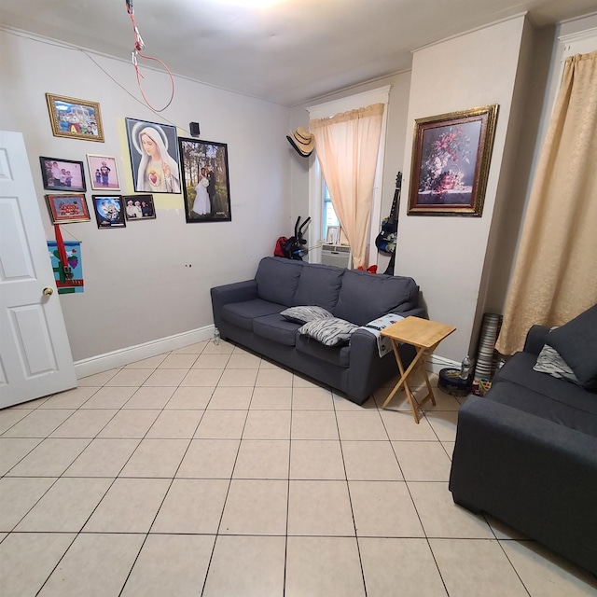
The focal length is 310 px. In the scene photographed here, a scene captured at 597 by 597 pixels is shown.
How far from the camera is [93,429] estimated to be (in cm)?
212

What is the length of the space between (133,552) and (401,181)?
126 inches

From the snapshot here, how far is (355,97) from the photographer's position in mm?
3133

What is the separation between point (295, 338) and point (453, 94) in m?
2.26

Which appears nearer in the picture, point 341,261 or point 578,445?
point 578,445

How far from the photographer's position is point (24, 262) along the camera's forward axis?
7.37ft

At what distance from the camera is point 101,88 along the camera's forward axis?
249 centimetres

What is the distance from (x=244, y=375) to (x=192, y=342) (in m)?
0.99

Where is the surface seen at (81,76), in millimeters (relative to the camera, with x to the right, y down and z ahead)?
(-1694, -1730, 2396)

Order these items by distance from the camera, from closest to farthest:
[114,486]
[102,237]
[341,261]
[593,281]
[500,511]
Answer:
[500,511]
[114,486]
[593,281]
[102,237]
[341,261]

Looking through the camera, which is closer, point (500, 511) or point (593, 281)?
point (500, 511)

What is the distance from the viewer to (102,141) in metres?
2.56

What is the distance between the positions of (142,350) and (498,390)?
3.04m

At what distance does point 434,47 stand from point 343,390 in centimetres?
272

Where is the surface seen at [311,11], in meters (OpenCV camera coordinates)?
(0.08, -1.79, 1.91)

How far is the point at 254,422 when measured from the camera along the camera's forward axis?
2189 mm

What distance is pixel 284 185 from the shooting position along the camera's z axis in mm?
3943

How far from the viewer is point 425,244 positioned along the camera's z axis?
8.79ft

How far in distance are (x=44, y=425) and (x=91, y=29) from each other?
279 centimetres

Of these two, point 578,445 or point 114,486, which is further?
point 114,486

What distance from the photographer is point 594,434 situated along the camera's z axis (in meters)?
1.36

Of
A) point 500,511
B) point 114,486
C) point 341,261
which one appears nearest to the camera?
point 500,511

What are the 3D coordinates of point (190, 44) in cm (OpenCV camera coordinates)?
(-81, -191, 230)
